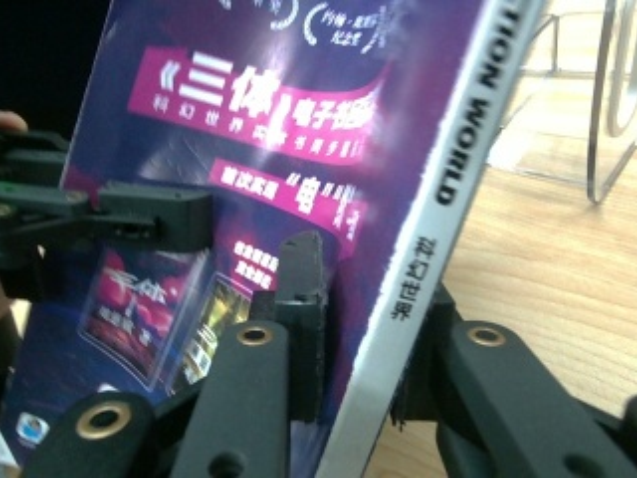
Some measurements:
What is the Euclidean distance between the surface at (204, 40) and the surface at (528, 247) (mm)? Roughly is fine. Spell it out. One hundred ninety millimetres
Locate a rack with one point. (620, 90)
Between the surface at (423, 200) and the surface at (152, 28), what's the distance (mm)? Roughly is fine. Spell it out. One hundred sixty-three millimetres
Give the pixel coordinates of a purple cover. (233, 128)
